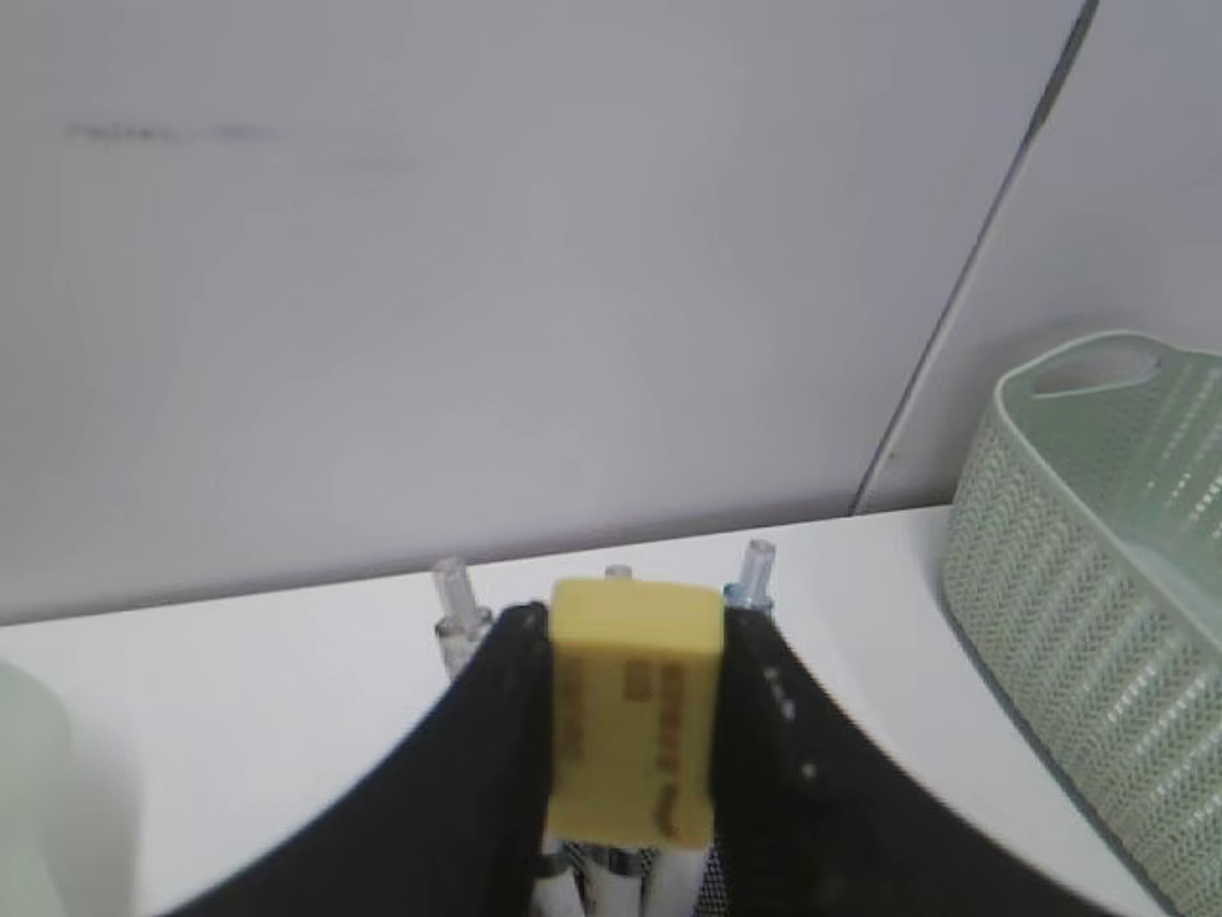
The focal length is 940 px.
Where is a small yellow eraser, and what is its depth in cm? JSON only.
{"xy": [638, 644], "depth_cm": 10.0}
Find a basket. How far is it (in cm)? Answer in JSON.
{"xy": [1083, 549], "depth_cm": 28.9}
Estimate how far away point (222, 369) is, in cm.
27.1
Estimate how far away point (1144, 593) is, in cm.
27.0
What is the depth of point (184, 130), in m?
0.23
